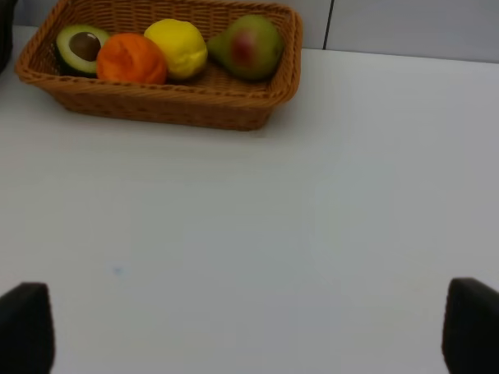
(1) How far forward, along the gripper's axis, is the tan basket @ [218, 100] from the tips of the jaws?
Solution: 36.6 centimetres
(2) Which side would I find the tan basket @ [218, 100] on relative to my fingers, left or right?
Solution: left
